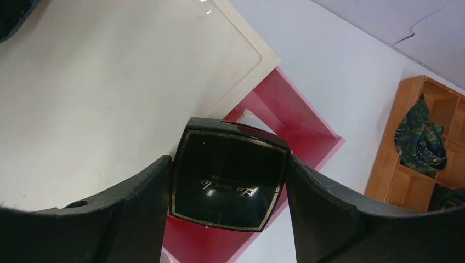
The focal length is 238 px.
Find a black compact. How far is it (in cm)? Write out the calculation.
Location: (227, 183)
Opposite edges: (174, 161), (281, 191)
Apparent size = √((281 − 174)² + (191 − 161)²) = 111 px
True size ≈ 6.3 cm
Distance from the camera = focal length × true size / apparent size = 238 × 6.3 / 111 = 13.5 cm
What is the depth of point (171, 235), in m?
0.206
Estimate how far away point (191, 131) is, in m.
0.128
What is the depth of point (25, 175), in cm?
13.8
